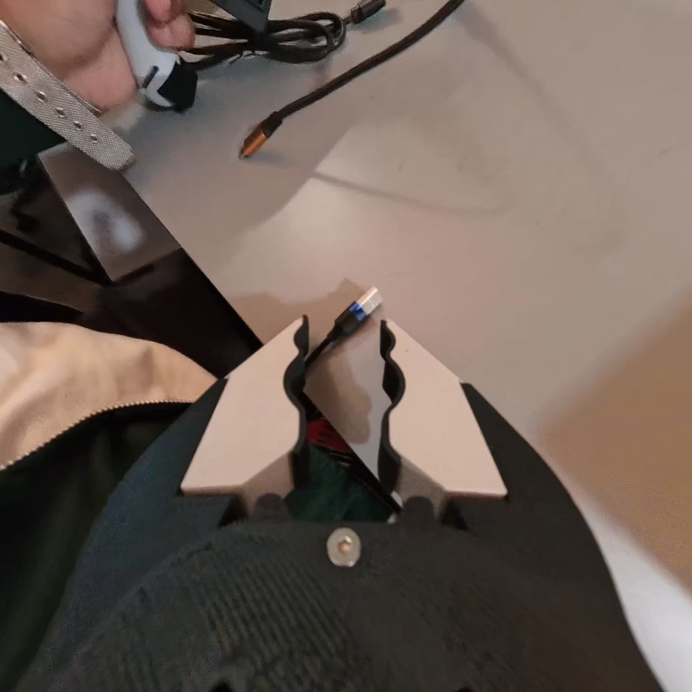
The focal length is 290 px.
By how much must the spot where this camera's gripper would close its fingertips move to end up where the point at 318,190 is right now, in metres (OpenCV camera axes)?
(-0.018, -0.085, 0.033)

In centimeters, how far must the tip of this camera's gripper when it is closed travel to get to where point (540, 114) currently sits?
17.7

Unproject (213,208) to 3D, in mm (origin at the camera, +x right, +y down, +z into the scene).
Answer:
(-88, -91, 192)

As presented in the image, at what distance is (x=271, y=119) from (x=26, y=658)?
26.7 centimetres

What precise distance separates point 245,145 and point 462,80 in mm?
148

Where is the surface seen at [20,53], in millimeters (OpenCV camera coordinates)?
(-157, -141, 140)

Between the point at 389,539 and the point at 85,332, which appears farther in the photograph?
the point at 85,332

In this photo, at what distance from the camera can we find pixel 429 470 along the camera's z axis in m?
0.066

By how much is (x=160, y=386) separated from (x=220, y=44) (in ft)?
0.819

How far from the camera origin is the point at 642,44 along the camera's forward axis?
0.181 meters

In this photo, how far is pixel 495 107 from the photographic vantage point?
18.4 centimetres

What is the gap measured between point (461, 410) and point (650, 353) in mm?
133

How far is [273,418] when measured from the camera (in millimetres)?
79

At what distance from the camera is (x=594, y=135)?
0.172 metres

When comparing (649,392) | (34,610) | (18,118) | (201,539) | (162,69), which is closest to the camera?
(201,539)

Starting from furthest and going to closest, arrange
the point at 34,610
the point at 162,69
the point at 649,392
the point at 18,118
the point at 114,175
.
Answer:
the point at 114,175 > the point at 162,69 > the point at 18,118 > the point at 649,392 > the point at 34,610

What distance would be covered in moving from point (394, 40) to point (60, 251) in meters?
1.431

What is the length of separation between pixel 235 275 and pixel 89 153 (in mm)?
114

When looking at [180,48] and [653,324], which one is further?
[180,48]

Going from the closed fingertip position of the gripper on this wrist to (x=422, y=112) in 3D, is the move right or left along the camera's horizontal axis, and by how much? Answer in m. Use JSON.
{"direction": "right", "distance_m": 0.050}

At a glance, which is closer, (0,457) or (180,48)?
(0,457)

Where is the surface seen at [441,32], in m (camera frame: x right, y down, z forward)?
(0.066, -0.217, 0.201)

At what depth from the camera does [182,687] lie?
0.120 ft

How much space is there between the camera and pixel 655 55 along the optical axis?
178 mm

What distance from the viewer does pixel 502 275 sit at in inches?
6.31

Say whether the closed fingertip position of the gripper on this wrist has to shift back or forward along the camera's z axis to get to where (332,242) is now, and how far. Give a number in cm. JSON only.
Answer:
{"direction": "forward", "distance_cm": 2.4}

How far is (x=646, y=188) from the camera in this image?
0.161m
